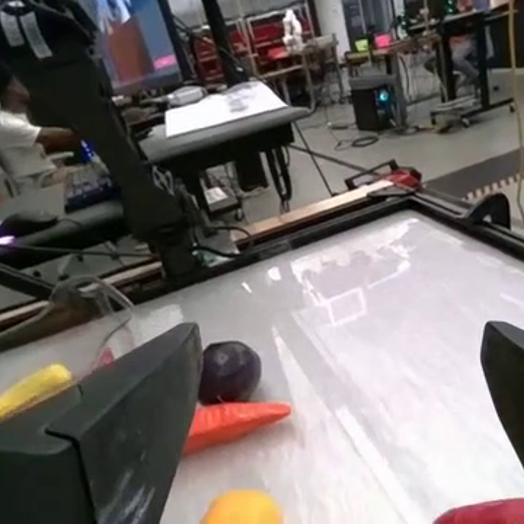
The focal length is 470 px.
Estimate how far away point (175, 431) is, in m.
0.09
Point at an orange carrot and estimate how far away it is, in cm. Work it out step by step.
Location: (226, 421)
Opposite edges: (228, 403), (239, 436)
Apparent span = √((239 − 228)² + (436 − 403)²) = 35 px
Physical span ≈ 2.8 cm
Distance from the camera = focal length × physical span ÷ apparent span = 470 × 2.8 ÷ 35 = 37.6 cm
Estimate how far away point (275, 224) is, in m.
0.77
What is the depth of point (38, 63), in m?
0.42
